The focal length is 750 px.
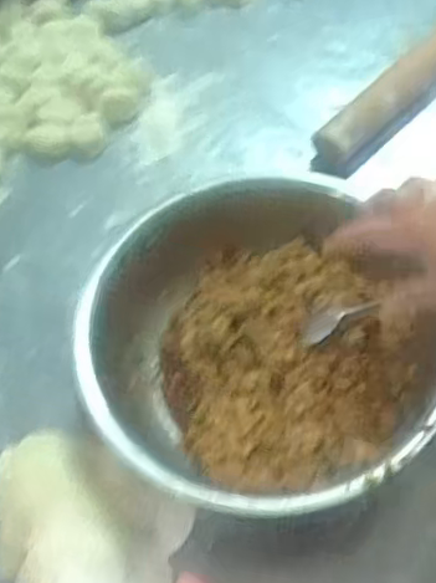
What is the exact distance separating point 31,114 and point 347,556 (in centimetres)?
52.1

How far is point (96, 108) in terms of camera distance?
0.761 m

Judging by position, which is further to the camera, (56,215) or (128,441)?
(56,215)

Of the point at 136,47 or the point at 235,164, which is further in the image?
the point at 136,47

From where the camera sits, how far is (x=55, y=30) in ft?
2.704

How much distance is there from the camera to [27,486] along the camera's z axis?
1.793 ft

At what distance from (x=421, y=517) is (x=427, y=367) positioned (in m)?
0.159

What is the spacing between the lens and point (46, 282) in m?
0.685

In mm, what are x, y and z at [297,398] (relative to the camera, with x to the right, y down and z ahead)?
(58, 78, 547)

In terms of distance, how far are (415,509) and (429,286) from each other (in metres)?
0.267

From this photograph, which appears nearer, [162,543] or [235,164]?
[162,543]

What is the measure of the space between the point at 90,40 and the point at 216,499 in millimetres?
537

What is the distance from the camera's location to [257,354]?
1.838 feet

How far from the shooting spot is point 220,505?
47.9 cm

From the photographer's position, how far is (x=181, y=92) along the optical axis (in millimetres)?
777

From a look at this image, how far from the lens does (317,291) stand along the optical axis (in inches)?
23.03

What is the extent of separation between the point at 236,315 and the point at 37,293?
210 millimetres

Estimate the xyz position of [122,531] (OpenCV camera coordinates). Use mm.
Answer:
(-66, 166, 520)

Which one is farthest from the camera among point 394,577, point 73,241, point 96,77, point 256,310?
point 96,77

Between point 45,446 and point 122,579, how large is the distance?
118 mm

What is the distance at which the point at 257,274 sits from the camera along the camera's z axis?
0.586 metres

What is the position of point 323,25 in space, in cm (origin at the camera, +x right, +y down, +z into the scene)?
(11.5, -28.9, 81.7)

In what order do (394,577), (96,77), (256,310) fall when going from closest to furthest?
1. (256,310)
2. (394,577)
3. (96,77)
